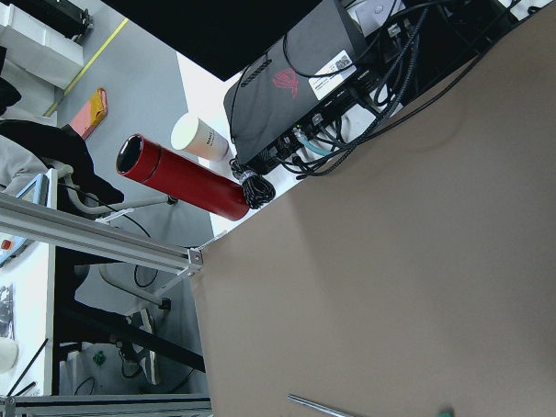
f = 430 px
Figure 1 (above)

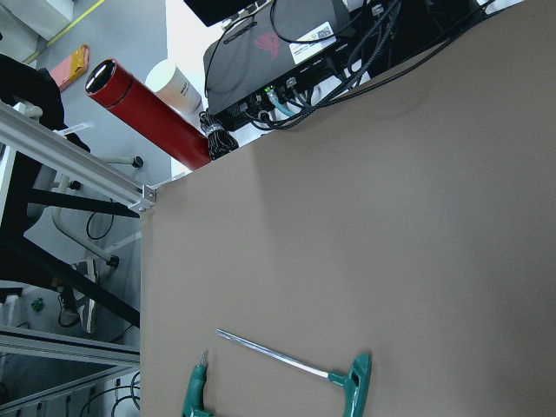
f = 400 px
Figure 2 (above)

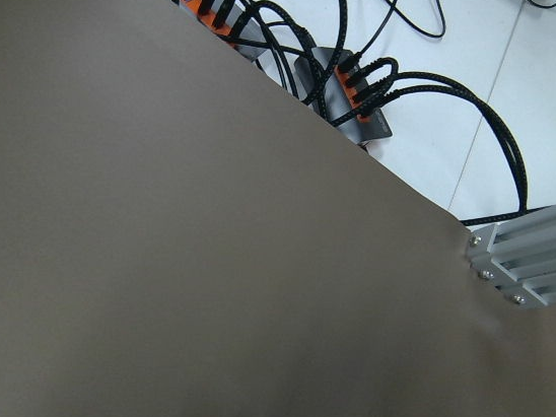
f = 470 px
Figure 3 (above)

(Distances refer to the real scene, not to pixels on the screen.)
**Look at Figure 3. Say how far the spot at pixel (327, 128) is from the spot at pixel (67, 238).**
roughly 18.5 centimeters

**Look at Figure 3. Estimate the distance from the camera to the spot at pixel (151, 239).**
roughly 26.1 centimeters

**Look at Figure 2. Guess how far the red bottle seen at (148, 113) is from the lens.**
roughly 61.5 centimeters

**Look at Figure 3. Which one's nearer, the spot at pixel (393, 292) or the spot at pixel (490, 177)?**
the spot at pixel (393, 292)

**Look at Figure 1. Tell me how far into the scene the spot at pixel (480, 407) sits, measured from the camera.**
roughly 37.8 centimeters

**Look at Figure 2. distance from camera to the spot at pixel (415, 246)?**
roughly 41.2 centimeters

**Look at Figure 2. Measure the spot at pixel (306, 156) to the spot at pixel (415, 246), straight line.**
roughly 19.1 centimeters

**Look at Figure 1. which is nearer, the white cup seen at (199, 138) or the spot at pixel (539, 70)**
the spot at pixel (539, 70)

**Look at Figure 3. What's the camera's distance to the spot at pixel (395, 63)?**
roughly 37.4 centimeters

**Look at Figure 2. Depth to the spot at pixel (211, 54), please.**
roughly 76.3 centimeters

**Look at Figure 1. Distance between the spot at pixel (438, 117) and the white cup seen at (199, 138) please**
roughly 43.7 centimeters

